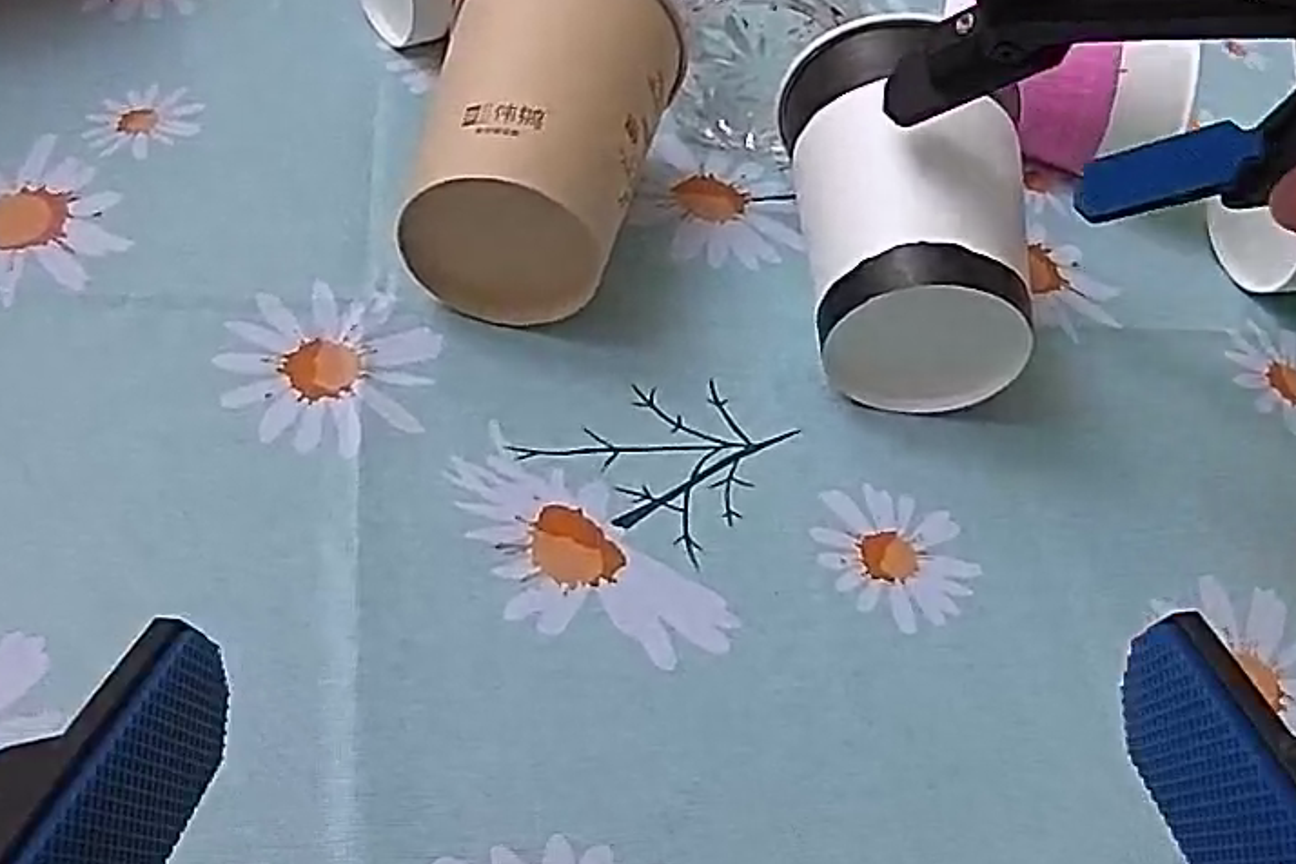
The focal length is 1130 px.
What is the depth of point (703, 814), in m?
0.206
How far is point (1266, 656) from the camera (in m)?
0.262
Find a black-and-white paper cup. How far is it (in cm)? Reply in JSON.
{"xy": [913, 222], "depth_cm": 26.9}
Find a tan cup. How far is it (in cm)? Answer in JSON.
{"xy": [550, 98], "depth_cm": 26.6}
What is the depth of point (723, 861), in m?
0.200
